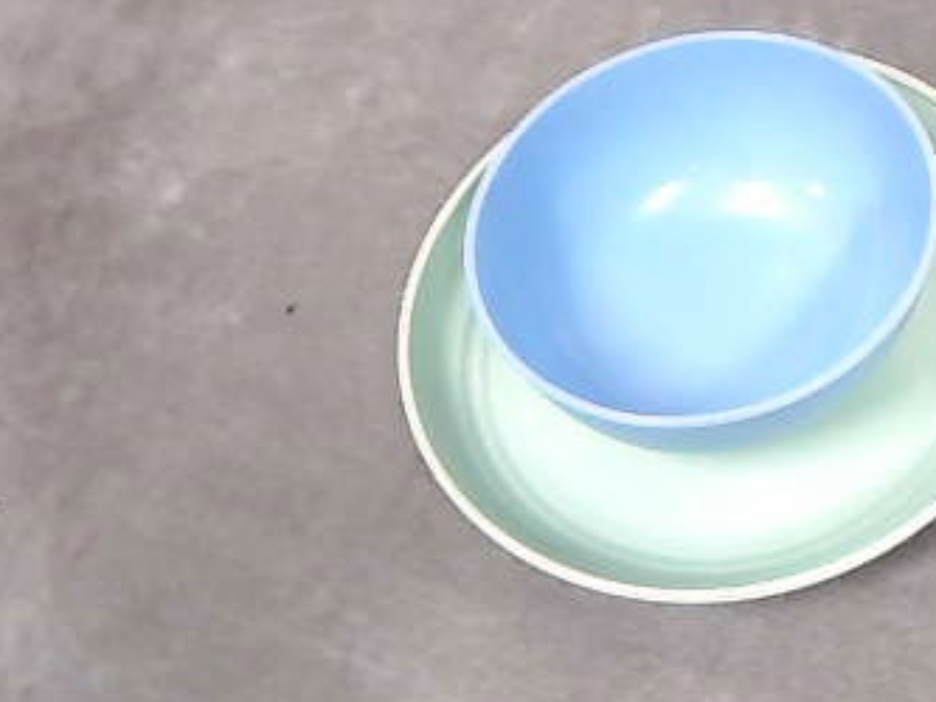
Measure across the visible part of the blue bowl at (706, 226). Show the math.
Physical span ~ 13.5 cm
Edges: (509, 353), (907, 104)
Span in pixels = sqrt((907 - 509)**2 + (353 - 104)**2) = 469 px
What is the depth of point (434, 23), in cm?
49.4
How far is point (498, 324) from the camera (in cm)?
37.1
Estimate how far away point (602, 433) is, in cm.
36.4
